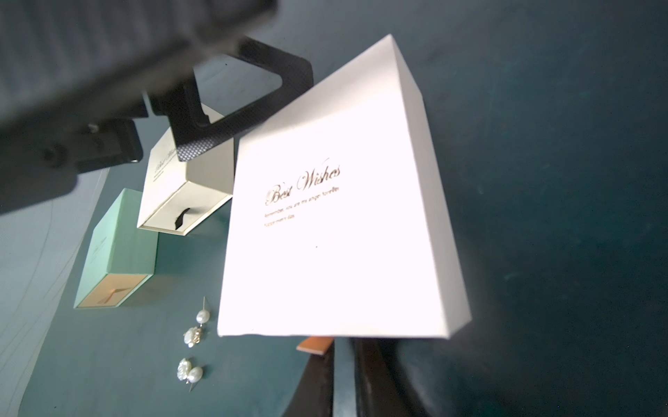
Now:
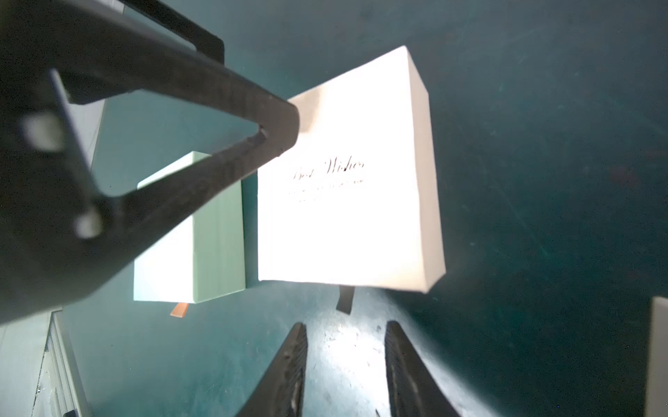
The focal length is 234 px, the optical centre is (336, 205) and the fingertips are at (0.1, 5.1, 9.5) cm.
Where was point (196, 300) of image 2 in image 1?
[109, 272]
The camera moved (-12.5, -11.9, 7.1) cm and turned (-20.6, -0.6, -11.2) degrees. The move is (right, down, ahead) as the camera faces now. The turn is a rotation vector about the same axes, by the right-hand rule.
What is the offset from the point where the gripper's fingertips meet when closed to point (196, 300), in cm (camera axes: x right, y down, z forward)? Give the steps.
In image 1: (109, 272)
Lens distortion: small
Without the rotation = (109, 272) rotated by (20.6, 0.6, 11.2) degrees = (114, 142)
Parallax in y = 142 − 300 = -158 px
Pixels from centre = 142 − 205 = -63 px
Depth = (focal length × move down − pixels from centre × move ahead) / parallax = (234 × (-11.9) − (-63) × 7.1) / (-158) = (-2784.6 − (-447.3)) / (-158) = -2337.3 / (-158) = 14.8 cm
Right of the camera ≈ -8.9 cm
Down from the camera ≈ 5.6 cm
Offset = (right, down, depth) − fingertips = (-8.9, 5.6, 14.8) − (0.1, 5.1, 9.5) = (-9.0, 0.5, 5.3) cm
Is that point where the fingertips would close? no
